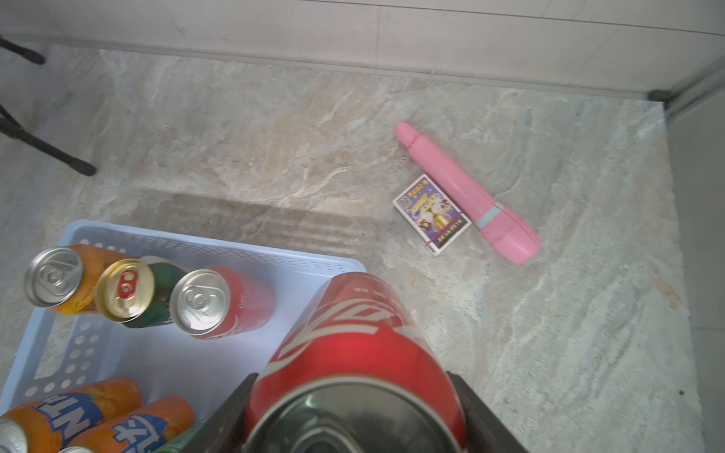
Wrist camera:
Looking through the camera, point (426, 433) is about 63 mm away.
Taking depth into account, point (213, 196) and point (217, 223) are 41 mm apart.
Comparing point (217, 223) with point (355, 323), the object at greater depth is point (217, 223).
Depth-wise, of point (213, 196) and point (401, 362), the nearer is point (401, 362).
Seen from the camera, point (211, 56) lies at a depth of 419 mm.
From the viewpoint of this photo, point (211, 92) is 425 mm away.
